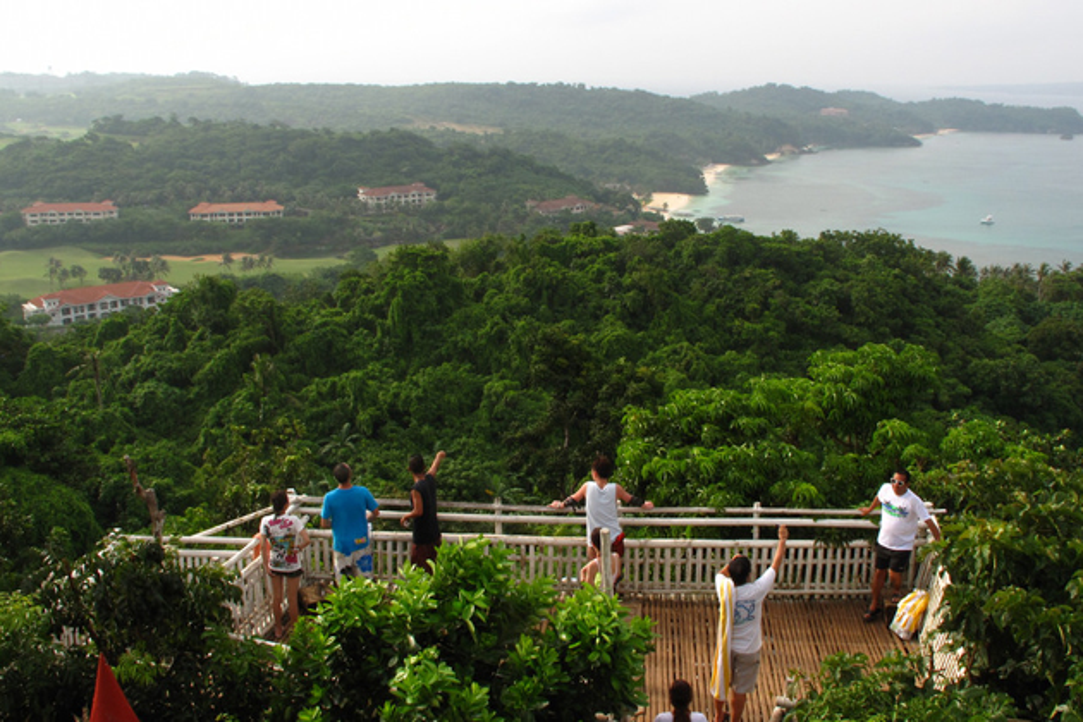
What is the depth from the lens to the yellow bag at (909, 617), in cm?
619.1
